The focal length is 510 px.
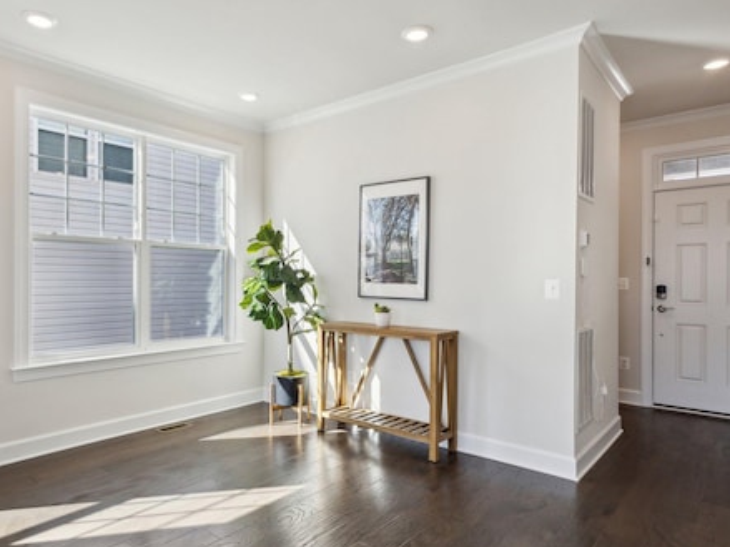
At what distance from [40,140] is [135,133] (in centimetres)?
69

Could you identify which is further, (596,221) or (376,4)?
(596,221)

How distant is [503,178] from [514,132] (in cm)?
29

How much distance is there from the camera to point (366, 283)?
4.02m

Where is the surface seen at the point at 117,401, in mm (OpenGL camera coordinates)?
(-1821, -939, -3517)

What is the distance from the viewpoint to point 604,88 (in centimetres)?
369

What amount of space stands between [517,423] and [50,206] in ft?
11.0

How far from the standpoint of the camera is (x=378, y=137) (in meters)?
3.97

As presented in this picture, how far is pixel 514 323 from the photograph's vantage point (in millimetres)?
3343

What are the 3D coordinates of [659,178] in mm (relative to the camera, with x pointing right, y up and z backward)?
(2576, 837, -4893)

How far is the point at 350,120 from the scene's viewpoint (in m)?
4.15

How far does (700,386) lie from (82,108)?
540 cm

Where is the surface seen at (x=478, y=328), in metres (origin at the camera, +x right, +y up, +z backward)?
(0.73, -0.37, -3.49)

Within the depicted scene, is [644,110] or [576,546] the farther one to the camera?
[644,110]

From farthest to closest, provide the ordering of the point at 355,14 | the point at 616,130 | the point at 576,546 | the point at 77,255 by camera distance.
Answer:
the point at 616,130, the point at 77,255, the point at 355,14, the point at 576,546

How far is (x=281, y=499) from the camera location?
8.56 ft

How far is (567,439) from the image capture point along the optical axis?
312 cm

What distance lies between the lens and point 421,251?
12.2 feet

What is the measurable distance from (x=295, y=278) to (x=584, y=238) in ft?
6.82

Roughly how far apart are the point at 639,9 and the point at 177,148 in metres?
3.20

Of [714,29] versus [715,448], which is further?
[715,448]

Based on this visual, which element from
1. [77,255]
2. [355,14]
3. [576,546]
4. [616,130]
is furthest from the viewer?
[616,130]

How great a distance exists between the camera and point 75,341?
131 inches
